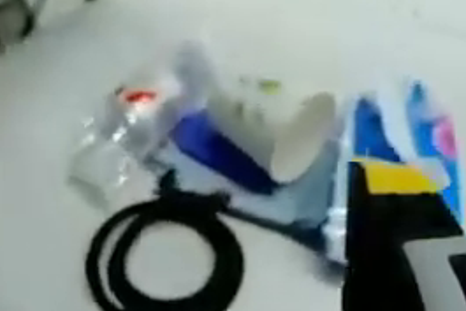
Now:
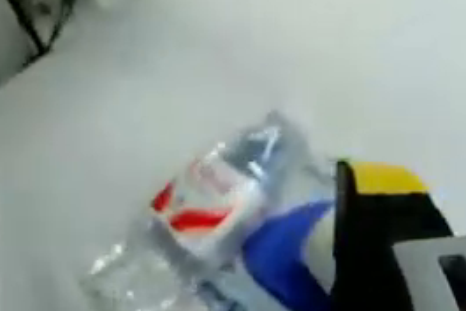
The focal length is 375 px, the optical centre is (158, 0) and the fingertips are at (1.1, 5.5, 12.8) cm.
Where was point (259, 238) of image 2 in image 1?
[185, 123]
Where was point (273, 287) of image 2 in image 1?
[195, 152]
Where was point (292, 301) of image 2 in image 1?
[210, 160]
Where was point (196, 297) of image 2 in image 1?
[143, 167]
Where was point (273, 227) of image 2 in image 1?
[193, 118]
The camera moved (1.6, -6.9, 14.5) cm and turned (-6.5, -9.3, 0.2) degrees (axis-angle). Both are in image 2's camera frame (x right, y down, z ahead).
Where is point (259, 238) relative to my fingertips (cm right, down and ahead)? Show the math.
In image 1: (185, 123)
Lens distortion: too large to triangulate
Depth: about 18.8 cm
Right of the camera: about 6.1 cm
Down from the camera: about 14.4 cm
Offset = (right, down, depth) - fingertips = (6.1, 14.4, 18.8) - (1.1, 5.5, 12.8) = (5.0, 8.9, 6.0) cm
Between the fingers? no
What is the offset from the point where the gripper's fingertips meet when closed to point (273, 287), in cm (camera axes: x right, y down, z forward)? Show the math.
In image 1: (195, 152)
Lens distortion: too large to triangulate
Depth: about 15.7 cm
Right of the camera: about 6.4 cm
Down from the camera: about 16.1 cm
Offset = (right, down, depth) - fingertips = (6.4, 16.1, 15.7) - (1.1, 5.5, 12.8) = (5.3, 10.6, 2.9) cm
Between the fingers? no
